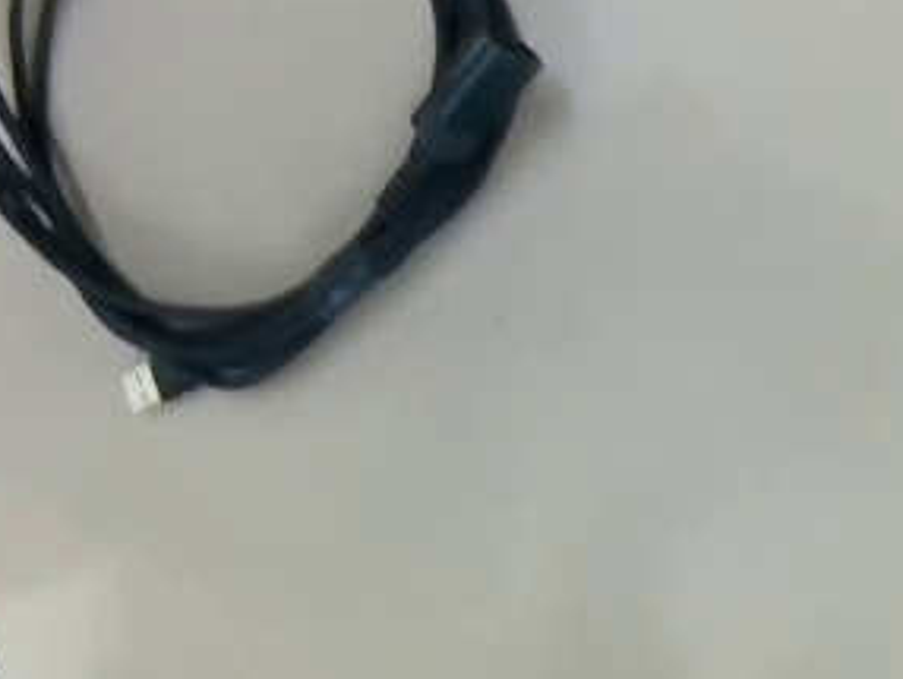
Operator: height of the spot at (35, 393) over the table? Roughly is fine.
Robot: 0 centimeters
